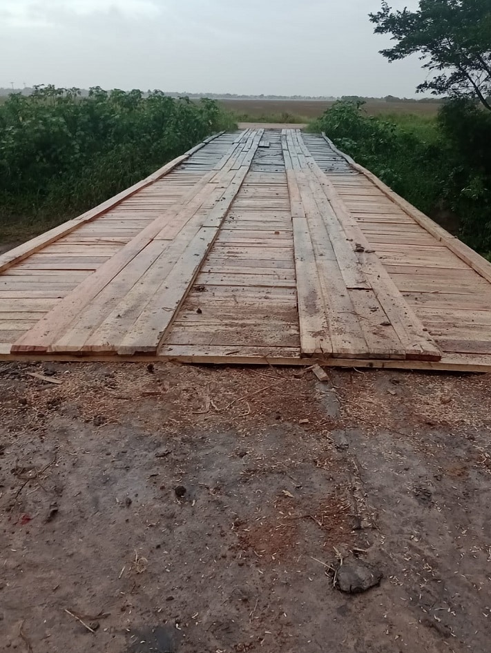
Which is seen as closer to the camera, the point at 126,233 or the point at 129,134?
the point at 126,233

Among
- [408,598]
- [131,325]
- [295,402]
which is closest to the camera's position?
[408,598]

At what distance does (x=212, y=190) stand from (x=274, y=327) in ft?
13.5

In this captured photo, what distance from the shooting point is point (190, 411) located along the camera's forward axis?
223cm

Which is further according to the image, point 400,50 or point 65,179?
point 400,50

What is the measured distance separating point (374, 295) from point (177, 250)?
5.26 ft

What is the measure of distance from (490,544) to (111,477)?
122 centimetres

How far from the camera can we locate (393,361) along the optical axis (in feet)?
8.45

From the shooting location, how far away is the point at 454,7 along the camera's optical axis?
41.3 feet

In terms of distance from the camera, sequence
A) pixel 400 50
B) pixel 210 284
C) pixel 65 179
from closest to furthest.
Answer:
1. pixel 210 284
2. pixel 65 179
3. pixel 400 50

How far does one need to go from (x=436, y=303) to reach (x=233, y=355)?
1.46 m

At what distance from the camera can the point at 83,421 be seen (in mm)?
2164

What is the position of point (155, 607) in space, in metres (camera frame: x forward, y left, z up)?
(1.37, 0.23, -0.72)

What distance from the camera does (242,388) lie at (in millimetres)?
2391

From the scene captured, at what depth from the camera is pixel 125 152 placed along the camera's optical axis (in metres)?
11.9

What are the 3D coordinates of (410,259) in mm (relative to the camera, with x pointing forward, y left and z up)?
(4254, -1304, 531)

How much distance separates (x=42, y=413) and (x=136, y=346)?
1.84ft

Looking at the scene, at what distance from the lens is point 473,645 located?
1269mm

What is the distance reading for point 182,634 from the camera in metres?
1.30

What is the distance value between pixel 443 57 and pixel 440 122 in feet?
4.68

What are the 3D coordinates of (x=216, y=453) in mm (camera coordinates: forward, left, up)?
(1980, 106, -469)

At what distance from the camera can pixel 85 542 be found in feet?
5.17

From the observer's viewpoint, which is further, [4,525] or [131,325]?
[131,325]
